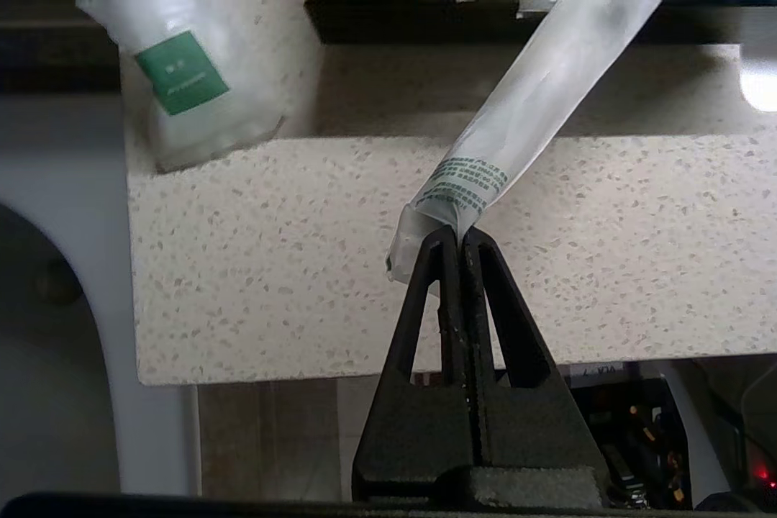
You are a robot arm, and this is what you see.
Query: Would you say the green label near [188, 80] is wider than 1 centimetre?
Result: yes
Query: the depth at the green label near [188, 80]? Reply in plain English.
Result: 20.2 centimetres from the camera.
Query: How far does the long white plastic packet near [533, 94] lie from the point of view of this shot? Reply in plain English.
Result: 14.1 centimetres from the camera.
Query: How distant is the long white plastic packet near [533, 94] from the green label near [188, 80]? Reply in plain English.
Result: I get 15.1 centimetres.
